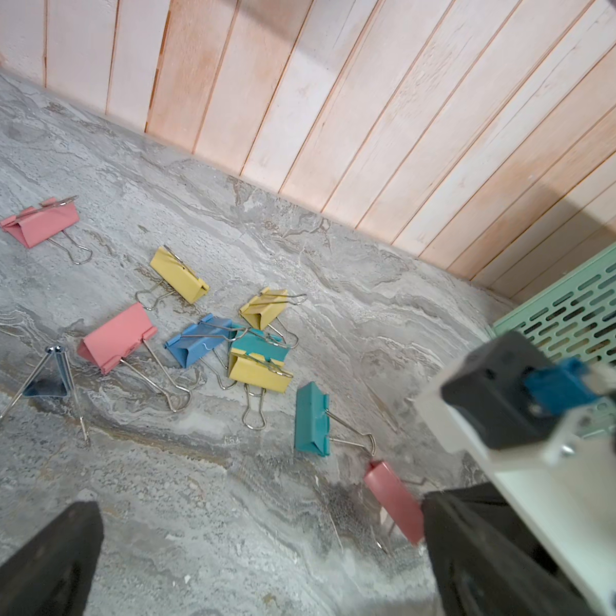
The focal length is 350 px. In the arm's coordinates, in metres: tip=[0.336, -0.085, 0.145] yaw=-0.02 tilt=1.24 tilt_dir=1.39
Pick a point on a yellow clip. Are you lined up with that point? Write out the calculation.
Yellow clip: pixel (167, 264)
Where the gripper would land, going straight down: (157, 575)
Error right in the image ≈ -0.036 m, ignoring height (the point only appears right of the landing spot because of the viewpoint)
Error up in the image ≈ 0.204 m
Image right, in the arm's axes = (cos(yaw), sin(yaw)) = (cos(-0.02), sin(-0.02)) = (1.000, -0.020)
Image up, in the arm's axes = (-sin(yaw), cos(yaw)) = (0.020, 1.000)
Move = error right × image right + error up × image up = -0.036 × (1.000, -0.020) + 0.204 × (0.020, 1.000) = (-0.032, 0.205) m
Target = tip + move = (0.336, -0.085) + (-0.032, 0.205) = (0.304, 0.120) m
Length of the move = √((-0.032)² + 0.205²) = 0.207 m
Lined up (within 0.02 m)? 0.207 ≥ 0.02, so no
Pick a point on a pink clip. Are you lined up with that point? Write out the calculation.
Pink clip: pixel (115, 339)
Where the gripper would land, going straight down: (157, 575)
Error right in the image ≈ -0.056 m
Error up in the image ≈ 0.121 m
Image right, in the arm's axes = (cos(yaw), sin(yaw)) = (cos(-0.02), sin(-0.02)) = (1.000, -0.020)
Image up, in the arm's axes = (-sin(yaw), cos(yaw)) = (0.020, 1.000)
Move = error right × image right + error up × image up = -0.056 × (1.000, -0.020) + 0.121 × (0.020, 1.000) = (-0.054, 0.122) m
Target = tip + move = (0.336, -0.085) + (-0.054, 0.122) = (0.282, 0.037) m
Length of the move = √((-0.054)² + 0.122²) = 0.133 m
Lined up (within 0.02 m)? 0.133 ≥ 0.02, so no
